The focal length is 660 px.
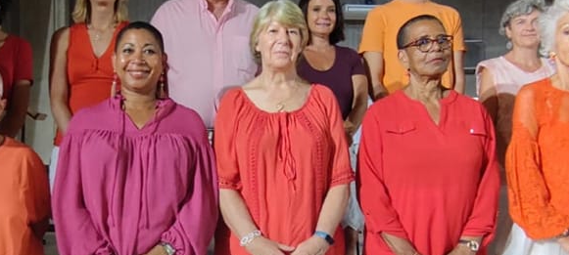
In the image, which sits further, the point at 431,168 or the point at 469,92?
the point at 469,92

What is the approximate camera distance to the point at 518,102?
265 cm

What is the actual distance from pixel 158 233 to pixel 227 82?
0.87 meters

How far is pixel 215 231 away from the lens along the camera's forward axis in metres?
2.49

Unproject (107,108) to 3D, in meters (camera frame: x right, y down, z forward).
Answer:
(-0.63, -0.06, 2.32)

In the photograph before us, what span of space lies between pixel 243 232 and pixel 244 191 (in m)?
0.15

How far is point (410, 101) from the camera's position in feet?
8.27

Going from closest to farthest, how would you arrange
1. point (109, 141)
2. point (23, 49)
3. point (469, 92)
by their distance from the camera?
point (109, 141) → point (23, 49) → point (469, 92)

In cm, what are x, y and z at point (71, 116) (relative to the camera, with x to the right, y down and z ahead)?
(-97, -5, 294)

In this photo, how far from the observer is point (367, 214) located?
2476 mm

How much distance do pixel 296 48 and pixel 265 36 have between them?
0.39ft

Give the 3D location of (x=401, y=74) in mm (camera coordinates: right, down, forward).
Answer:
(546, -246, 3266)

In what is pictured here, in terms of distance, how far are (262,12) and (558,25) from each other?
1126 mm

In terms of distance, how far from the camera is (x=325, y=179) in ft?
8.00

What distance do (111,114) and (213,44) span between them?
755 millimetres

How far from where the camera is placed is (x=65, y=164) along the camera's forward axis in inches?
87.2

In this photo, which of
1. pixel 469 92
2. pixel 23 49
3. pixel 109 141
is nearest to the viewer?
pixel 109 141

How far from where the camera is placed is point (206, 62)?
2.91 meters

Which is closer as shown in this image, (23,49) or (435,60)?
(435,60)

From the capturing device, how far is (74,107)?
294 cm

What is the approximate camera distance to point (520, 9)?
3308mm

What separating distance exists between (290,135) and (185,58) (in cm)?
77
